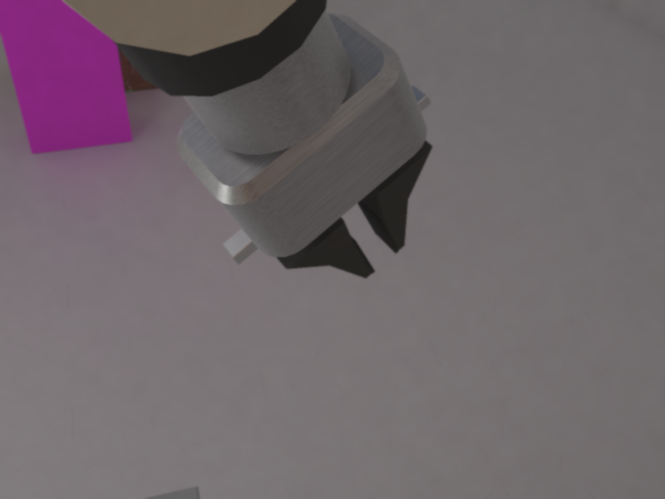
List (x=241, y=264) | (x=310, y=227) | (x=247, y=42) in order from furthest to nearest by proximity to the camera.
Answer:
(x=241, y=264)
(x=310, y=227)
(x=247, y=42)

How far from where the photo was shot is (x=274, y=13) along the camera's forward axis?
0.208m

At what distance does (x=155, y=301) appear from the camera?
5.605ft

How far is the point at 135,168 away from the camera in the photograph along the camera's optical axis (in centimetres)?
209.1

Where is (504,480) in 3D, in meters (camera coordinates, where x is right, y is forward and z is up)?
(0.297, 1.382, -0.397)

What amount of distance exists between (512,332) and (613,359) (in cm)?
20.2

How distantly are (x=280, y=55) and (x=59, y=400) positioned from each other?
4.579ft

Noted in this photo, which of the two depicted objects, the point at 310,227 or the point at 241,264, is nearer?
the point at 310,227

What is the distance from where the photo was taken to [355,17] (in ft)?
9.310

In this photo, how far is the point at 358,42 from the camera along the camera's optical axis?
0.294m

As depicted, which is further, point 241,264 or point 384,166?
point 241,264

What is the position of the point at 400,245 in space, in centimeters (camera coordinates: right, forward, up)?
(3.2, 38.1, 0.2)

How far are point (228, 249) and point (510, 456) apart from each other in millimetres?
1206

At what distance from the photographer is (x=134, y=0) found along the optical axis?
0.182 m

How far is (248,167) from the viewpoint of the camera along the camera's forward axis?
282 millimetres

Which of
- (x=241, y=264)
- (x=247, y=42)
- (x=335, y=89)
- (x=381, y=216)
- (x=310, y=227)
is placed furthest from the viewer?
(x=241, y=264)

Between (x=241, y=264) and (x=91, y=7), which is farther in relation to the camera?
(x=241, y=264)

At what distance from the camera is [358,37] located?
295mm

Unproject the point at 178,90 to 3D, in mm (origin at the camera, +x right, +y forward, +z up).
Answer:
(-47, 246, 49)

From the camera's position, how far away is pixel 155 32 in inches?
7.45

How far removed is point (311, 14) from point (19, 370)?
1.475 meters

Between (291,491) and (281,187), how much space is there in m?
1.160

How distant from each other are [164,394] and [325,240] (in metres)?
1.262
